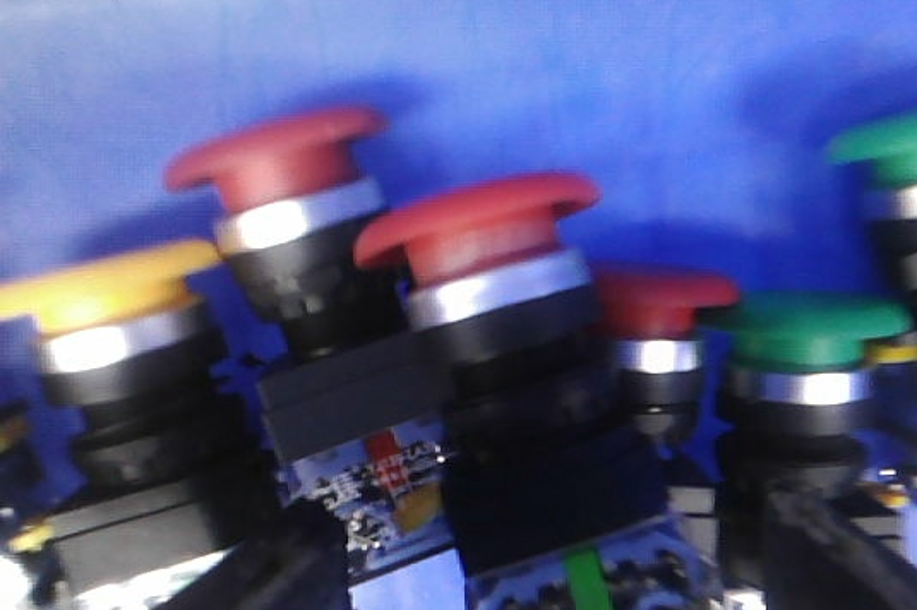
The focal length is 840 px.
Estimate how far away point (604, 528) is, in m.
0.119
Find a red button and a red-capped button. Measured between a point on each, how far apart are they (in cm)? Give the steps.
Red button: at (648, 300), depth ≈ 13.9 cm
Red-capped button: at (295, 155), depth ≈ 13.1 cm
Offset across the image ≈ 6.0 cm
Depth offset = 13.9 − 13.1 = 0.8 cm
Distance = √(offset across the image² + depth offset²) = √(6.0² + 0.8²) = 6.1 cm
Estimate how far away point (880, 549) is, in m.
0.093
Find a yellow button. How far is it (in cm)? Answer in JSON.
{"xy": [112, 288], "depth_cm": 12.8}
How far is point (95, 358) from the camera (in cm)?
13.1
